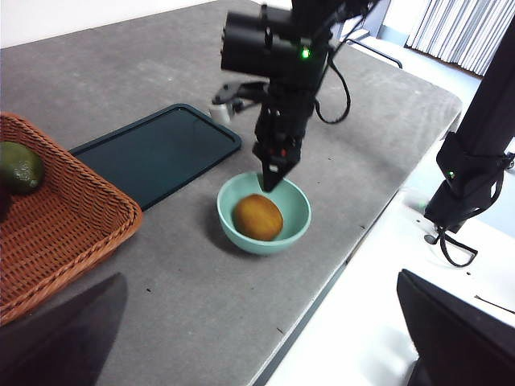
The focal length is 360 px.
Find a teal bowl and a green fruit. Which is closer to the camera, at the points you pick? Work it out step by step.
Teal bowl: pixel (286, 196), depth ~ 50.8 cm
Green fruit: pixel (22, 170), depth ~ 45.0 cm
Compare the depths: 45.0 < 50.8
Closer: green fruit
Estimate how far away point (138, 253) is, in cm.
45.7
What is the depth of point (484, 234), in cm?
58.0
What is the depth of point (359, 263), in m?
0.505
